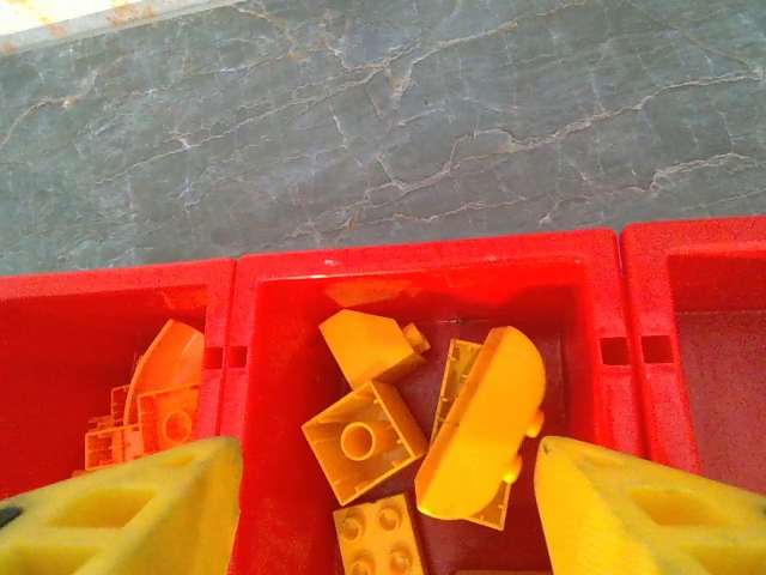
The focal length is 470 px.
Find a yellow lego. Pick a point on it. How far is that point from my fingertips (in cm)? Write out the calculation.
Where the fingertips would meet: pixel (389, 459), depth ≈ 9.3 cm
Yellow lego: pixel (376, 532), depth ≈ 18.7 cm
Forward = object depth - fingertip depth = 18.7 - 9.3 = 9.4 cm
Right of the fingertips ≈ -0.5 cm
Down from the fingertips ≈ 6.5 cm
Straight-line distance = sqrt(forward^2 + right^2 + down^2) = sqrt(9.4^2 + (-0.5)^2 + 6.5^2) = 11.4 cm
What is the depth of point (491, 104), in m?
0.24
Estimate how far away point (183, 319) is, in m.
0.20
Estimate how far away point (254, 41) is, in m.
0.29
